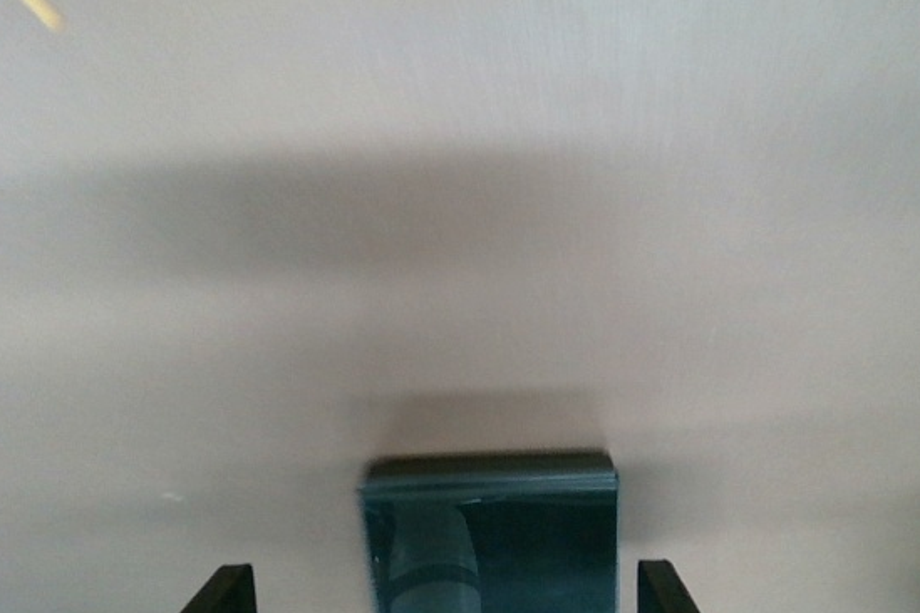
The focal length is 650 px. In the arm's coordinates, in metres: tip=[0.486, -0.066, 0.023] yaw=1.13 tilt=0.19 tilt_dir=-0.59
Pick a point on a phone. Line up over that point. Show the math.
Phone: at (491, 582)
Where the gripper would land: (452, 528)
Gap right in the picture: about 0.011 m
Gap up in the picture: about -0.018 m
Picture right, in the arm's axes = (cos(yaw), sin(yaw)) = (cos(1.13), sin(1.13)) = (0.427, 0.904)
Picture up, in the arm's axes = (-sin(yaw), cos(yaw)) = (-0.904, 0.427)
Move = gap right * picture right + gap up * picture up = 0.011 * (0.427, 0.904) + (-0.018) * (-0.904, 0.427) = (0.021, 0.002) m
New position = tip + move = (0.486, -0.066) + (0.021, 0.002) = (0.507, -0.064) m
Distance to move = sqrt(0.021^2 + 0.002^2) = 0.021 m
Lined up before moving (within 0.02 m)? 0.021 >= 0.02, so no
